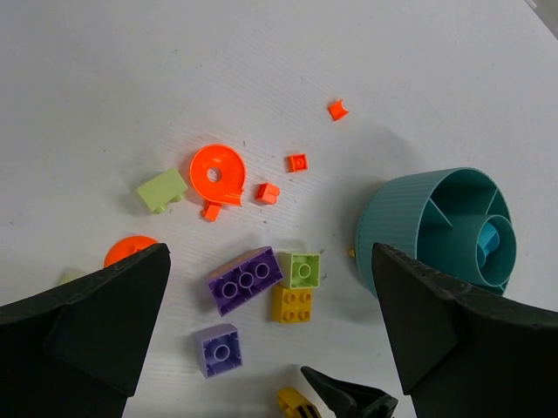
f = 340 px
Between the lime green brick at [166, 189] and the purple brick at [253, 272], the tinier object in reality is the lime green brick.
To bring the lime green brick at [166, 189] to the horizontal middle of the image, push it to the right.
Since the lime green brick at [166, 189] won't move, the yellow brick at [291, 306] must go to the left in the image to meet it.
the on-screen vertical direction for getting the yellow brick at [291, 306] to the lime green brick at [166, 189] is up
